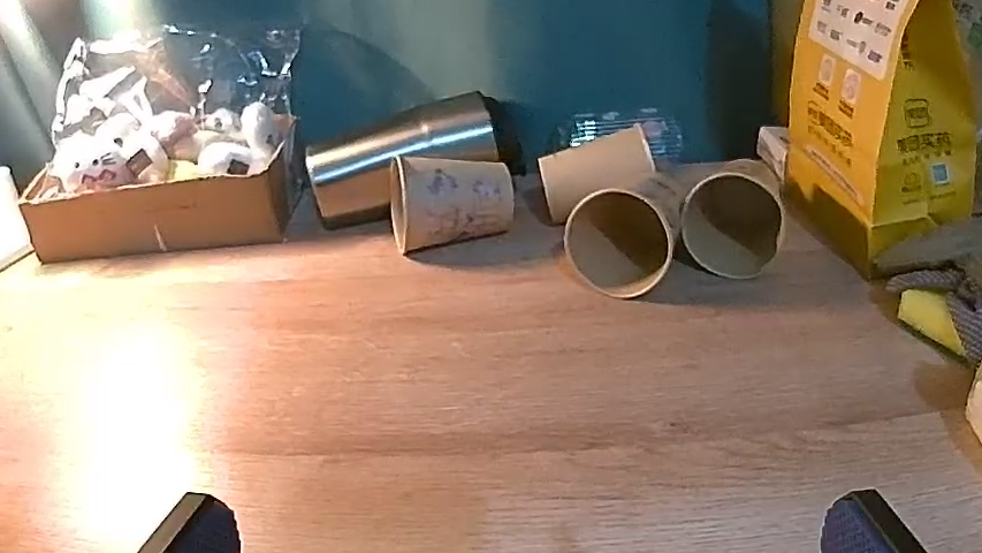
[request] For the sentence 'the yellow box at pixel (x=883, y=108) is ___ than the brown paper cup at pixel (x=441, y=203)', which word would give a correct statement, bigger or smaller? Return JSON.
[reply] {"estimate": "bigger"}
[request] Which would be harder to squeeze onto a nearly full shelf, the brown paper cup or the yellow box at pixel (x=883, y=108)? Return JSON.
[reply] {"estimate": "the yellow box"}
